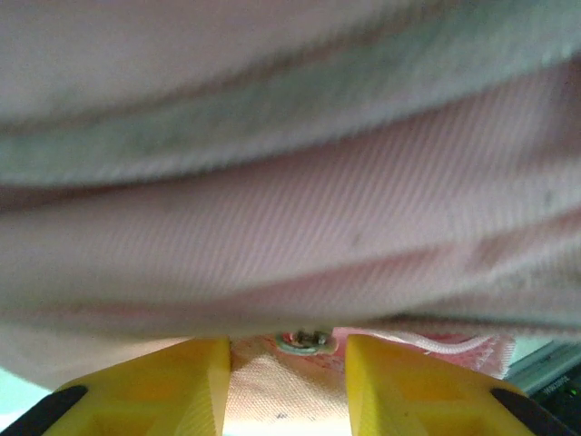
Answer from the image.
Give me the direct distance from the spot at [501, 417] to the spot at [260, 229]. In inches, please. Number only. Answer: 2.0
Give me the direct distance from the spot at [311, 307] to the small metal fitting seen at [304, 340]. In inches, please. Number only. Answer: 0.7
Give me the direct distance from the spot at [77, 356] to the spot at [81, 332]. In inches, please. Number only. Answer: 0.5
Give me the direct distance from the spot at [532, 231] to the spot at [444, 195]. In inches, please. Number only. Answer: 0.8
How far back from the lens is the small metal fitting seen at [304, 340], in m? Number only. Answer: 0.088
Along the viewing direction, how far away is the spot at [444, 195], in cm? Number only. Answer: 6.5
